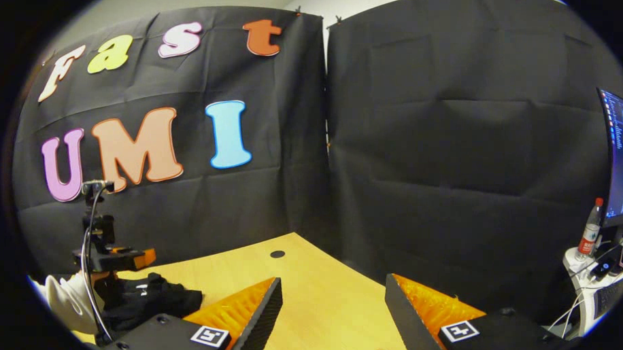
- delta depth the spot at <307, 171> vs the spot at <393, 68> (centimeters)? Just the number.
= 27.7
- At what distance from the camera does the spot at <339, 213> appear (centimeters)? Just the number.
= 115.1
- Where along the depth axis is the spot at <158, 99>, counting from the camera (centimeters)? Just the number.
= 66.3
